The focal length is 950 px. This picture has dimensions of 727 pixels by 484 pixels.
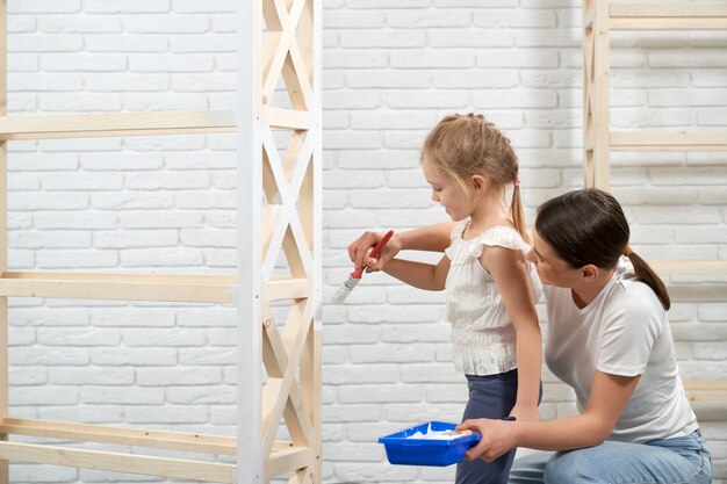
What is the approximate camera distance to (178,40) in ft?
11.1

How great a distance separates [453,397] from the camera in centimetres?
340

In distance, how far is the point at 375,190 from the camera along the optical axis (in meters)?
3.38

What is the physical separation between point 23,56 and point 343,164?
1.20 metres

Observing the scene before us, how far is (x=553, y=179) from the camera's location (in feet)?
11.0

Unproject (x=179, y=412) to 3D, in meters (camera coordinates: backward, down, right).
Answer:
(-3.41, 0.61, -0.66)

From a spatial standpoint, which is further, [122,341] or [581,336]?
[122,341]

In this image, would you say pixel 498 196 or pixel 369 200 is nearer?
pixel 498 196

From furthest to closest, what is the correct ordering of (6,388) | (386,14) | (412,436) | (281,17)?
(386,14)
(6,388)
(281,17)
(412,436)

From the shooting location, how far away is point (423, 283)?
8.20 ft

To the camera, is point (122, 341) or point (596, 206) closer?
point (596, 206)

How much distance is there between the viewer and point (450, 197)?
217 cm

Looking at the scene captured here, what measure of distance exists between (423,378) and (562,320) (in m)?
1.24

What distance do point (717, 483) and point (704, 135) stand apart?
126 cm

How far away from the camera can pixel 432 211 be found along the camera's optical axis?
338 cm

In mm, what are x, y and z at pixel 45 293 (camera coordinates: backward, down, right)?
(-2439, 131, -812)

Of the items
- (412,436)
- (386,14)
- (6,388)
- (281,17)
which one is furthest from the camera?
(386,14)

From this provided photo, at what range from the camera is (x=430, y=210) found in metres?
3.38

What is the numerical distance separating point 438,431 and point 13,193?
2.06m

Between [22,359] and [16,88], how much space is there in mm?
970

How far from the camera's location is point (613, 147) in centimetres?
307

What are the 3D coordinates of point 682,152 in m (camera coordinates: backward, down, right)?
(-3.37, -0.32, 1.12)

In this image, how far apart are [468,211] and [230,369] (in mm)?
1501
